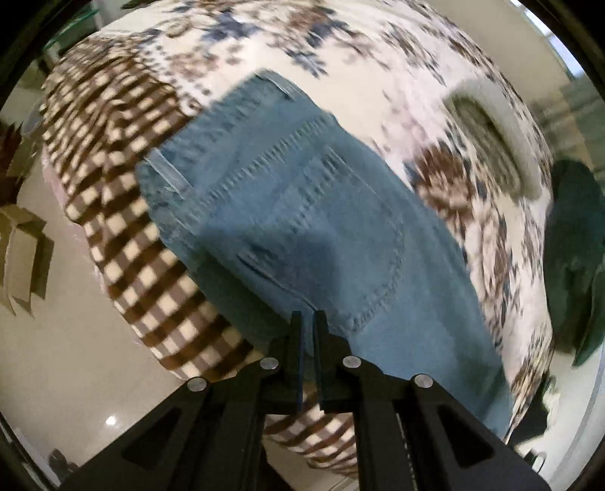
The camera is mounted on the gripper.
Q1. Is pixel <362, 238> nearer to the camera than pixel <252, 242>, or the other way round?
A1. pixel <252, 242>

Q2. Is the jeans seen at <303, 211> nearer to the camera than pixel <488, 262>, or the other way round?
A2. the jeans seen at <303, 211>

Q3. Is the back pocket seen at <340, 234> nearer to the camera than pixel <197, 242>, or the other way round?
A3. pixel <197, 242>

Q4. If I drew a straight line from the back pocket seen at <340, 234> to pixel <214, 89>, how long would it be (inches)?
A4. 8.9 in

Q5. More than 4 in between the camera and pixel <214, 89>?
A5. yes

Q6. What is the distance between the camera and pixel <342, 324> (inches)?
A6. 8.1 in

